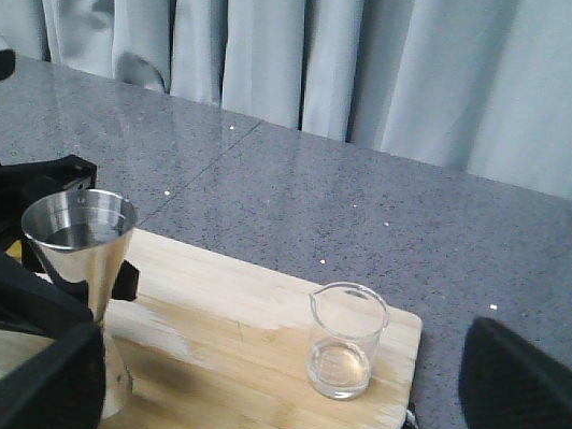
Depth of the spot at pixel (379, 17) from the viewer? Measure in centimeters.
about 62.7 centimeters
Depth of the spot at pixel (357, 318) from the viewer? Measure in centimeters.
about 34.5 centimeters
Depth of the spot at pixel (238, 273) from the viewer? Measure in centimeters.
about 42.9 centimeters
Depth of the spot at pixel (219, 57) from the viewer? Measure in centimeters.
about 71.7 centimeters
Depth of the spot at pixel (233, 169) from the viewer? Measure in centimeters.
about 60.8 centimeters
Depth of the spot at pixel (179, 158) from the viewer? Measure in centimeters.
about 61.6 centimeters
